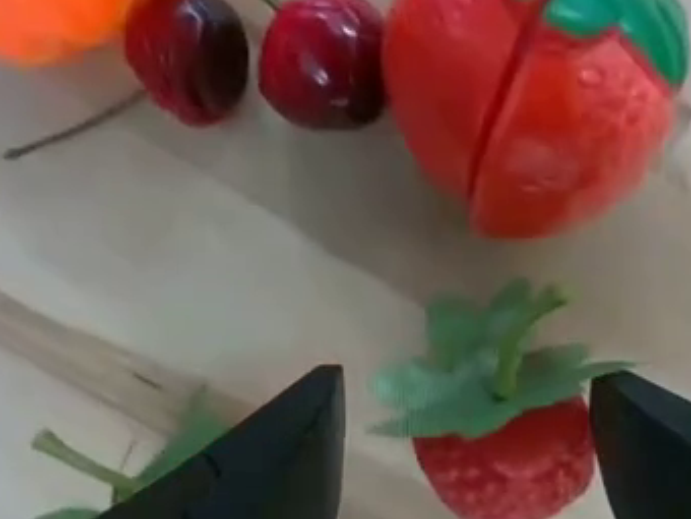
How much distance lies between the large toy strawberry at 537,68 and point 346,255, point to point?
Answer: Roughly 6.0 cm
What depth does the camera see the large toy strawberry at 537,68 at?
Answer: Roughly 8.0 cm
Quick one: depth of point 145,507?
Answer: Roughly 6.3 cm
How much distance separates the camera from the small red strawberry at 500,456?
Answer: Roughly 11.1 cm
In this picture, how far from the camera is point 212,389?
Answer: Roughly 14.2 cm
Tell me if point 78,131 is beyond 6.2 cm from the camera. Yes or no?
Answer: Yes
